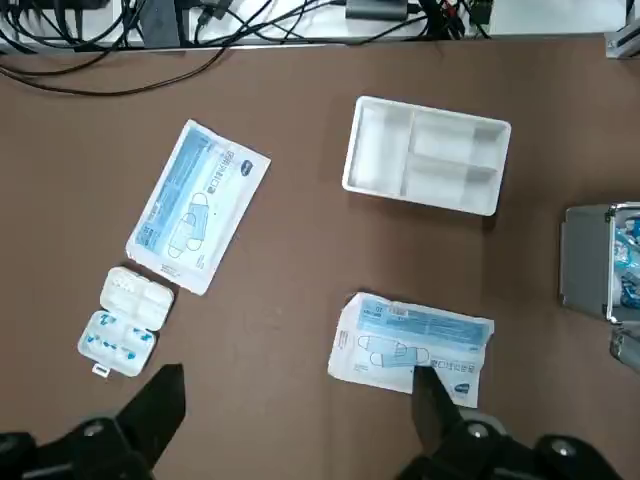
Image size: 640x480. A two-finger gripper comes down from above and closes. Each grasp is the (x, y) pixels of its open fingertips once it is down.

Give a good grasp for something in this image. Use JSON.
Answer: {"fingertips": [[440, 151], [440, 172]]}

